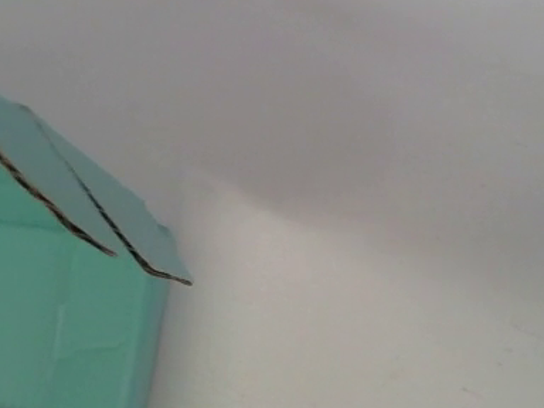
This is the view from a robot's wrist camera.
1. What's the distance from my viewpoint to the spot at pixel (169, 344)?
22.7 centimeters
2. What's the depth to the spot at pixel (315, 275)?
23.3 centimeters
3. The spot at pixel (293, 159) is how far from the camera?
24.4 centimeters
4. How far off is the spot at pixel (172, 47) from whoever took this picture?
25.6 centimeters
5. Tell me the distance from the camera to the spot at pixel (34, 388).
22.2 centimeters
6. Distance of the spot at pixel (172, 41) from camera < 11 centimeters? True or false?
false
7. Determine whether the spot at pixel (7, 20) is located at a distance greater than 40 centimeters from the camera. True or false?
false
